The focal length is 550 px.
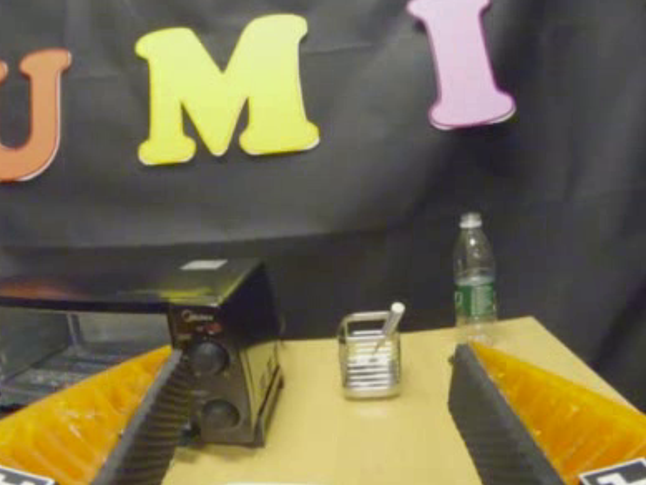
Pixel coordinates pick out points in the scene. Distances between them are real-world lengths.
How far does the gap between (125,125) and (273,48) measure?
0.34 m

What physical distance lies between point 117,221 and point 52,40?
0.47m

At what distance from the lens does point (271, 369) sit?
0.66 m

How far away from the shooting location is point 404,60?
0.93 meters

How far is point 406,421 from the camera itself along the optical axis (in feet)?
1.94

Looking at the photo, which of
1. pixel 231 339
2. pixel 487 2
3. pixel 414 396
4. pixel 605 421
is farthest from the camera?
pixel 487 2

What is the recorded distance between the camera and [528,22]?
89.0 centimetres

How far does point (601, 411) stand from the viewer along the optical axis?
10.9 centimetres

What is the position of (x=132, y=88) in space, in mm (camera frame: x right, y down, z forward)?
(-383, -336, 969)

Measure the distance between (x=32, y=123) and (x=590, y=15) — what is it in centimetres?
119.0

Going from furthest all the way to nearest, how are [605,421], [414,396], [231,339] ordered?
1. [414,396]
2. [231,339]
3. [605,421]

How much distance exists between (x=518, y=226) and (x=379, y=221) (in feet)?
0.87

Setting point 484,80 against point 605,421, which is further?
point 484,80

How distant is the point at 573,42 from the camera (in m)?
0.89

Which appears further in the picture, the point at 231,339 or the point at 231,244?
the point at 231,244

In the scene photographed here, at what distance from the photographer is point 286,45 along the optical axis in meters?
0.95

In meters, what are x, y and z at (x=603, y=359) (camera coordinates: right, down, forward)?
(0.567, 0.297, 0.964)

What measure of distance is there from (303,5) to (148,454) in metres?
1.01

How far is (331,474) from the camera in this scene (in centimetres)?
49.1

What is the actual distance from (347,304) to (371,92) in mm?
451

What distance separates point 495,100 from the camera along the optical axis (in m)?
0.91

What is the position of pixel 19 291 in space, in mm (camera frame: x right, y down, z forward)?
(-342, 78, 536)

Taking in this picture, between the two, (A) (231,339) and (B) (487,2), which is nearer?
(A) (231,339)
